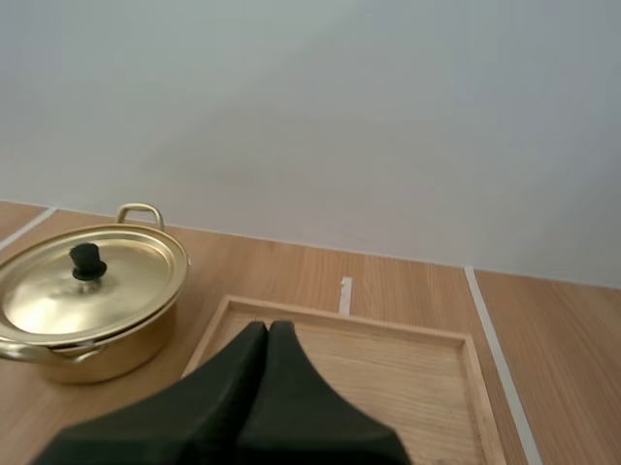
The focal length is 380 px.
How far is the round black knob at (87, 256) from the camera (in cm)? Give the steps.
True span ≈ 3.3 cm
Endpoints: (85, 243), (91, 280)
Span in the image = √((91 - 85)² + (280 - 243)²) = 37 px
Distance = focal length · true span / span in the image = 380 · 3.3 / 37 = 33.9 cm
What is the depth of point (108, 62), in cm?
43.4
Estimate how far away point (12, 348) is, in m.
0.25
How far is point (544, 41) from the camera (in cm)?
36.3
